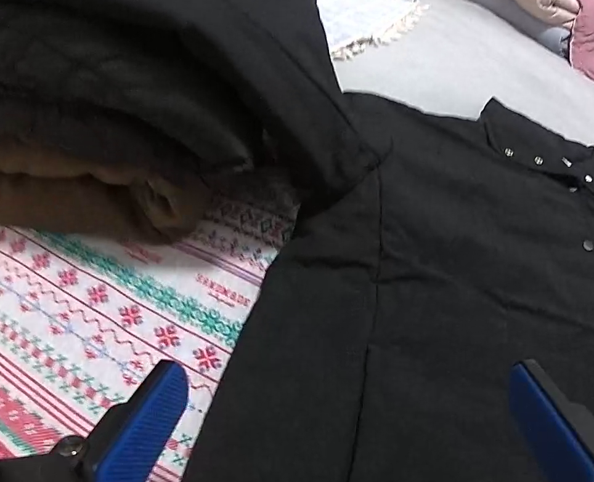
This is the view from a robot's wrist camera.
Prompt: Looking at this photo, what's the depth of the patterned blanket near (101, 314)? Reply in plain English.
Response: The depth of the patterned blanket near (101, 314) is 19.1 cm.

Prompt: Quick sanity check: the large black button-up garment near (484, 271) more than 44 cm out from the camera? Yes or no?
Response: no

Prompt: Report the depth difference of the surface at (114, 170) with respect to the surface at (148, 8). Reply in plain English.
Response: Along the optical axis, the surface at (114, 170) lies beyond the surface at (148, 8) by 5.2 cm.

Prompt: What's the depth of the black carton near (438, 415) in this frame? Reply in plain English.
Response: This image doesn't seem to have a black carton in it.

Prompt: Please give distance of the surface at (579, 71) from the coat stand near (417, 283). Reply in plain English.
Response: There isn't a coat stand in this view.

Prompt: Estimate the distance between the camera and the surface at (143, 282). Reply in plain English.
Response: The surface at (143, 282) has a depth from the camera of 21.1 cm.

